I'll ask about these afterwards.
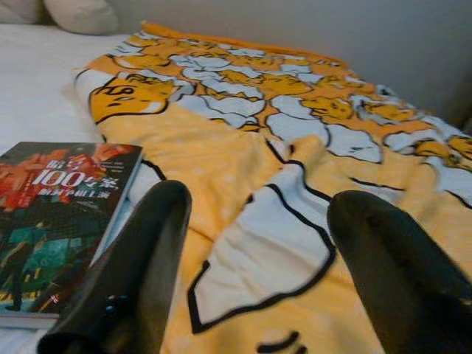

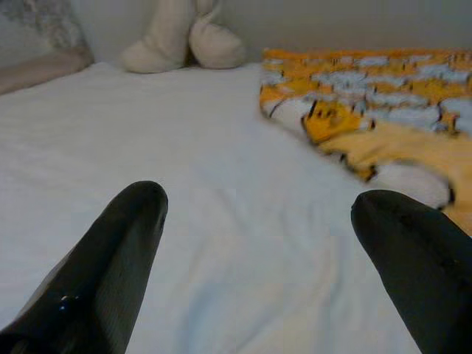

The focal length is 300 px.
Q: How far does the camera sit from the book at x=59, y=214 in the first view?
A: 24.2 centimeters
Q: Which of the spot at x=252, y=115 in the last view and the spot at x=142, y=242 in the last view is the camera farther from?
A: the spot at x=252, y=115 in the last view
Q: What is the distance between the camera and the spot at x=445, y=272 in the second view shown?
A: 6.3 centimeters
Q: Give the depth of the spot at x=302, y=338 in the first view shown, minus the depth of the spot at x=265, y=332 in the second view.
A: -8.7 centimeters
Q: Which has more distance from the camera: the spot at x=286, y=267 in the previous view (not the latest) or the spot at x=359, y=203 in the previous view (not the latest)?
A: the spot at x=286, y=267 in the previous view (not the latest)
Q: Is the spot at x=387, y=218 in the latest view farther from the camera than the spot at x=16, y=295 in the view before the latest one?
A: no
